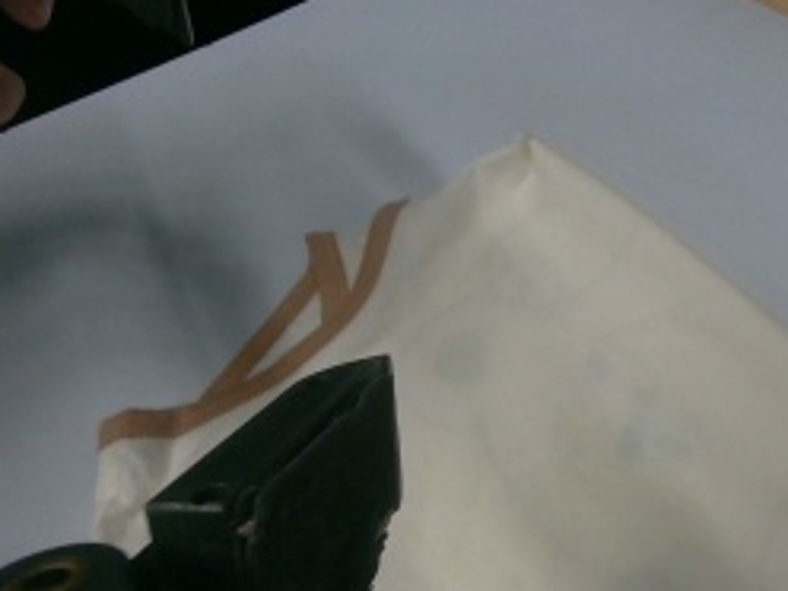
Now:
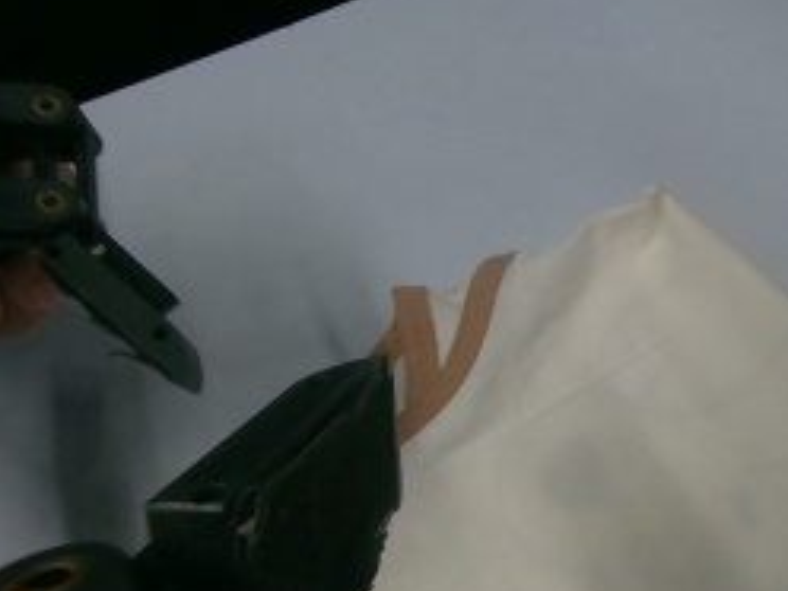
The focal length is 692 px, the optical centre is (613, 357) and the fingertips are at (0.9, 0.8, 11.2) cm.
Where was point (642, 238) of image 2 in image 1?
[516, 176]
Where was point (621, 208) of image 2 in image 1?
[495, 153]
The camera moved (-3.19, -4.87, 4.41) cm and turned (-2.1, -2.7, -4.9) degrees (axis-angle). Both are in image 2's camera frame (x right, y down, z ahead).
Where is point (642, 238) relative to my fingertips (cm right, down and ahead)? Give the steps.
In image 1: (516, 176)
Lens distortion: small
With the camera's turn undone = (516, 176) rotated by (2.1, 2.7, 4.9) degrees = (565, 143)
Parallax in y = 143 - 238 = -95 px
Pixels from centre = 143 - 357 = -214 px
Depth = (focal length * move down - pixels from centre * move ahead) / parallax = (692 * (-4.87) - (-214) * 4.41) / (-95) = (-3370.04 - (-943.74)) / (-95) = -2426.3 / (-95) = 25.5 cm
Right of the camera = (x - centre x) * depth / focal length = (642 - 613) * 25.5 / 692 = 1.1 cm
Down from the camera = (y - centre y) * depth / focal length = (238 - 357) * 25.5 / 692 = -4.4 cm
From the fingertips = (right, down, depth) - fingertips = (1.1, -4.4, 25.5) - (0.9, 0.8, 11.2) = (0.2, -5.2, 14.3) cm
Between the fingers? no
